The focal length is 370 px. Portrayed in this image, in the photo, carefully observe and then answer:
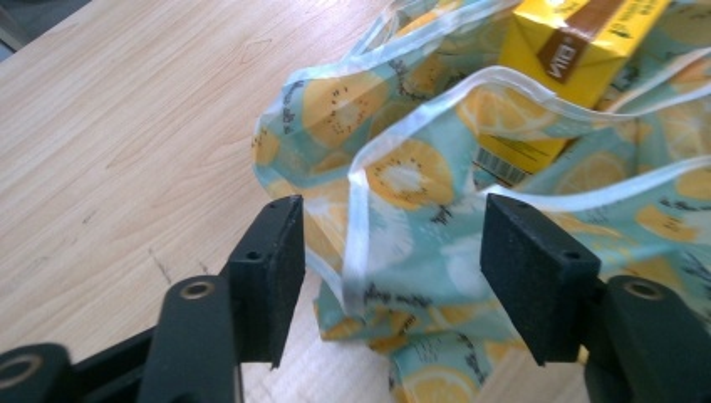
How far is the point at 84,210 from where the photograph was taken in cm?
25.1

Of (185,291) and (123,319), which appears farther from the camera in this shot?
(123,319)

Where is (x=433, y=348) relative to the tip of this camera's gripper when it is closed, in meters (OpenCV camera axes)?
(0.027, 0.061, 0.056)

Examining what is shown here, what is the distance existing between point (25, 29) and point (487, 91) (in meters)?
1.779

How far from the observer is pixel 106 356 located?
0.204ft

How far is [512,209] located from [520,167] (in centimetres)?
11.6

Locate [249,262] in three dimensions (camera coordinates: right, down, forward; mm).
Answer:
(-21, 12, 71)

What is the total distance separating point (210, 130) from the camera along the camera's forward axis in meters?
0.264

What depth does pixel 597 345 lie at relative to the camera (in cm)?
6.6

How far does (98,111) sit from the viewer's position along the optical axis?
11.30 inches

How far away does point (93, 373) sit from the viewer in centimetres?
6.1

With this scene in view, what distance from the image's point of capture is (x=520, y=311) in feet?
0.275

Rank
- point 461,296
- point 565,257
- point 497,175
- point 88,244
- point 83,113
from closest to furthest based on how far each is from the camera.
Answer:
point 565,257, point 461,296, point 497,175, point 88,244, point 83,113

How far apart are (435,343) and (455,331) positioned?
0.039 feet

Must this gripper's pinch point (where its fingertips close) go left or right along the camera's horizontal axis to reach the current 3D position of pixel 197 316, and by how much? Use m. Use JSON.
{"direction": "left", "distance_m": 0.036}

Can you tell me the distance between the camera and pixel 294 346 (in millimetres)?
197

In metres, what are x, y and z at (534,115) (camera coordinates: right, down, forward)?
(0.079, -0.038, 0.160)

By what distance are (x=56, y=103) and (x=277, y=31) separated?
0.629 feet

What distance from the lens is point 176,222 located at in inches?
9.33

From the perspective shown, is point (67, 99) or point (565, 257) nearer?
point (565, 257)

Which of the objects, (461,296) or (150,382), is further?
(461,296)

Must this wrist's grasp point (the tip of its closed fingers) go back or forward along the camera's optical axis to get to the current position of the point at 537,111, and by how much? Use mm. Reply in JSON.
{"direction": "forward", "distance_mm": 44}

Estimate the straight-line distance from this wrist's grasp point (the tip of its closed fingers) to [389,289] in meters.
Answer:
0.043

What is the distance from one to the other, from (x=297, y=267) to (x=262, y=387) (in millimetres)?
130

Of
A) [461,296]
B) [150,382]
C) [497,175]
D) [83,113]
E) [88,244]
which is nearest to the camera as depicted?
[150,382]

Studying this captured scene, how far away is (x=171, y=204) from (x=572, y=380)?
10.00 inches

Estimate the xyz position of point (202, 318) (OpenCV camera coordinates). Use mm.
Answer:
(-26, 19, 61)
